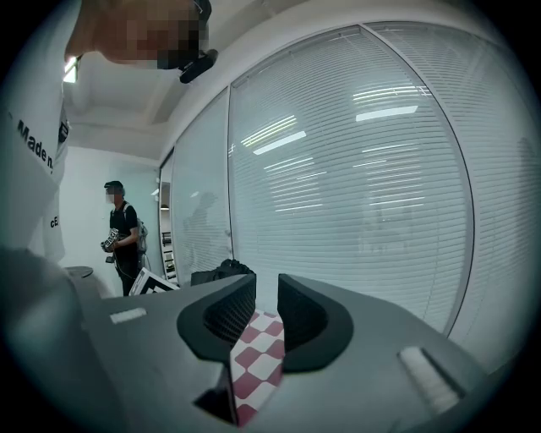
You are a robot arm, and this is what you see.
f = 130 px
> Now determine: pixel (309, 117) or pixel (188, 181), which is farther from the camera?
pixel (188, 181)
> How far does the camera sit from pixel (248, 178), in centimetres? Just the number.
65.8
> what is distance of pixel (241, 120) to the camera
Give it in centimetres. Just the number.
70.6
